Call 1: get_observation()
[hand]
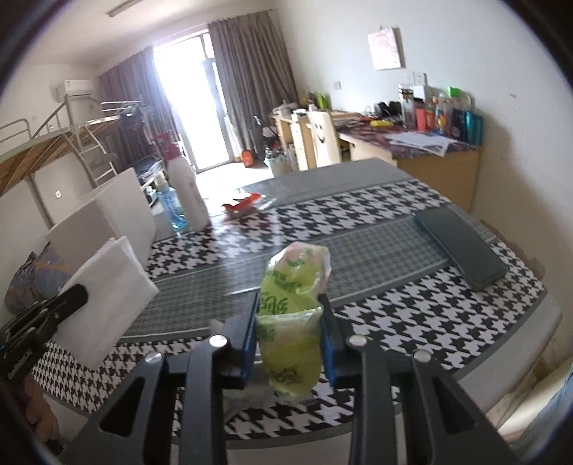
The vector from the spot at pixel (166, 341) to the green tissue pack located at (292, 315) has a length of 20.3cm.
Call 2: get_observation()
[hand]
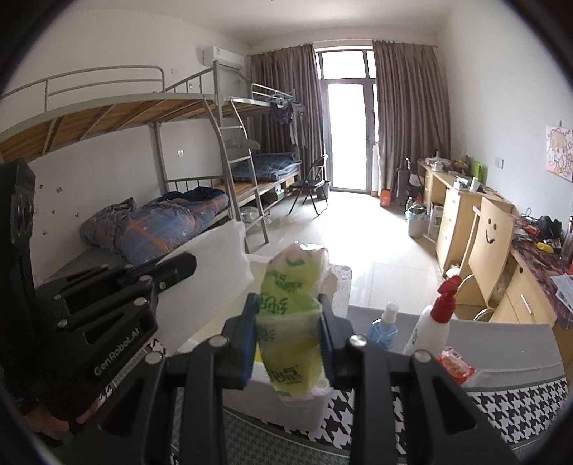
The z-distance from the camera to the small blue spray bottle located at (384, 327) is 25.9cm.
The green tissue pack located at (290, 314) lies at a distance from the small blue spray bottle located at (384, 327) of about 22.3cm.
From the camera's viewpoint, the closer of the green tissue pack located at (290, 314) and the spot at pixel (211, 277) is the green tissue pack located at (290, 314).
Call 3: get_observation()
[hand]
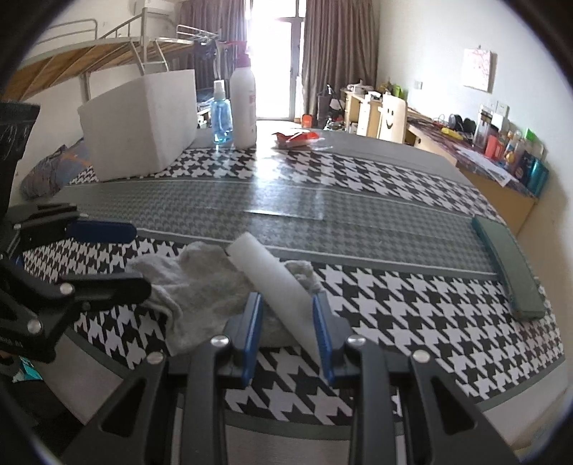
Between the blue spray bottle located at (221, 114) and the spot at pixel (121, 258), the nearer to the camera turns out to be the spot at pixel (121, 258).
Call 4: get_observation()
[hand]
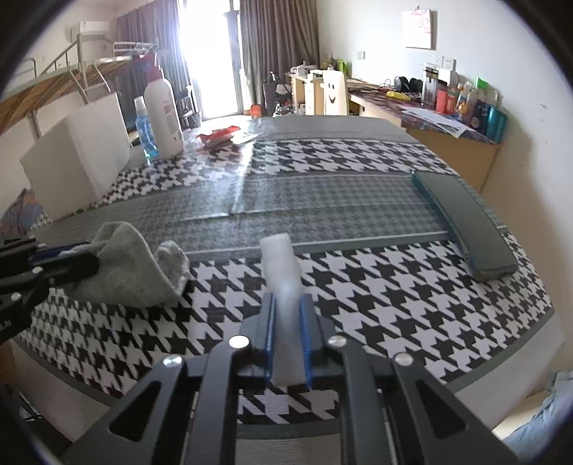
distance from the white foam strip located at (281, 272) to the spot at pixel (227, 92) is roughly 396.1cm
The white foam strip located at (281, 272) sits 13.6cm from the camera.
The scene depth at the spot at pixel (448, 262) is 15.0cm.
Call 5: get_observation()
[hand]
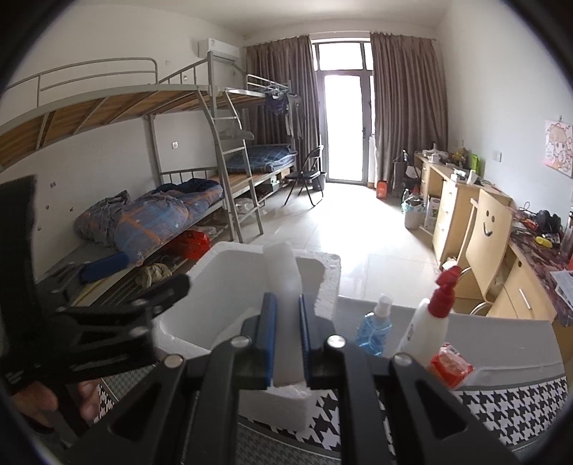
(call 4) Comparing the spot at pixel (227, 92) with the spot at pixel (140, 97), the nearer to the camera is the spot at pixel (140, 97).
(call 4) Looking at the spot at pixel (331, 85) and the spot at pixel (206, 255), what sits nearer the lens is the spot at pixel (206, 255).
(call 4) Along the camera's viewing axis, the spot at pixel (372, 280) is 14.5cm out.
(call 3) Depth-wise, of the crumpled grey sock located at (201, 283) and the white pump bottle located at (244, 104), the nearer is the crumpled grey sock.
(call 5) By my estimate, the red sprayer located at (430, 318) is 18.0cm from the camera.
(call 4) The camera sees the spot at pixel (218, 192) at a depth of 22.9cm.
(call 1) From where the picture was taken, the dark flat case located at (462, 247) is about 21.8cm away.
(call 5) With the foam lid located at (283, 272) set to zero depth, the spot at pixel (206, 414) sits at -9.1cm.
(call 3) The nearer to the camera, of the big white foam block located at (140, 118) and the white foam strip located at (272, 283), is the white foam strip.
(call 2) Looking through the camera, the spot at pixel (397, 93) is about 244.7cm away.
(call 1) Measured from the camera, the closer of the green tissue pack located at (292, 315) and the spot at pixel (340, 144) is the green tissue pack located at (292, 315).
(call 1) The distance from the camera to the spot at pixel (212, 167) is 365.6cm.
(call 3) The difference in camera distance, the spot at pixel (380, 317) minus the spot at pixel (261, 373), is 2.7cm.
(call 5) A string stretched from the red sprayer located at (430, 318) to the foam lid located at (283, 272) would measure 16.6cm.
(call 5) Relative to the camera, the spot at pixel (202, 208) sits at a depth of 161.2cm.
